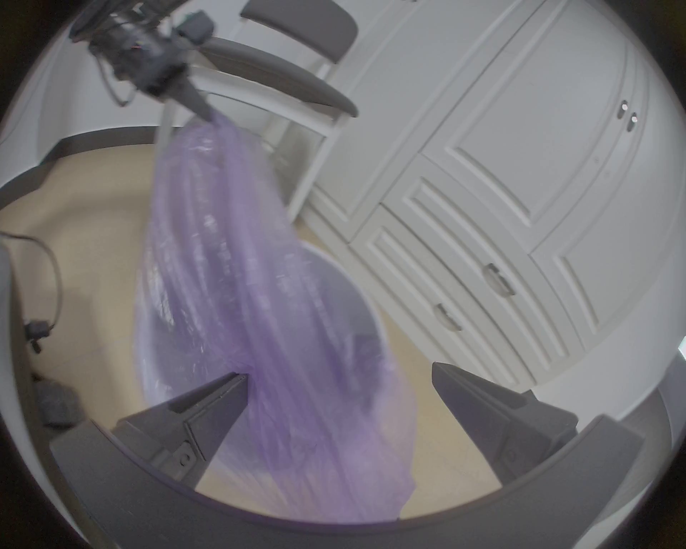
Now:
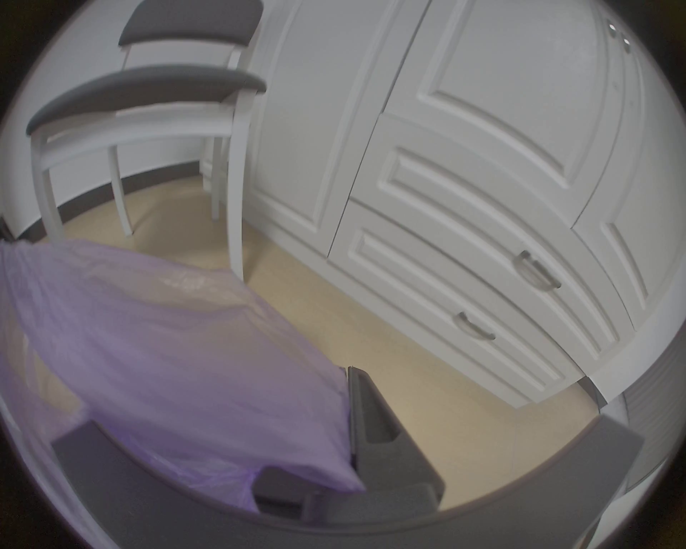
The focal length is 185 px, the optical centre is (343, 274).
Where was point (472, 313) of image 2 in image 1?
[448, 306]
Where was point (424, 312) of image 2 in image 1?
[413, 299]
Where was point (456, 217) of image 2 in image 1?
[448, 232]
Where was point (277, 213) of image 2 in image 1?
[318, 200]
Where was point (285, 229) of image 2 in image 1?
[321, 214]
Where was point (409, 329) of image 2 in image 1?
[398, 313]
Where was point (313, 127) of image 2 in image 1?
[368, 147]
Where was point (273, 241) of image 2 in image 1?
[306, 223]
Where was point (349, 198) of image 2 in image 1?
[380, 203]
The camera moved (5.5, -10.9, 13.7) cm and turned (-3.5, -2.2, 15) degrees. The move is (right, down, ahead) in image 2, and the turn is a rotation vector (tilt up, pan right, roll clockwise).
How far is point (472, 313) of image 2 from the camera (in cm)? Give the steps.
Match in image 1: (448, 306)
Lens distortion: too large to triangulate
Depth ≈ 35.5 cm
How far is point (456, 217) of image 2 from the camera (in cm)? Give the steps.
Match in image 1: (448, 232)
Lens distortion: too large to triangulate
Depth ≈ 29.4 cm
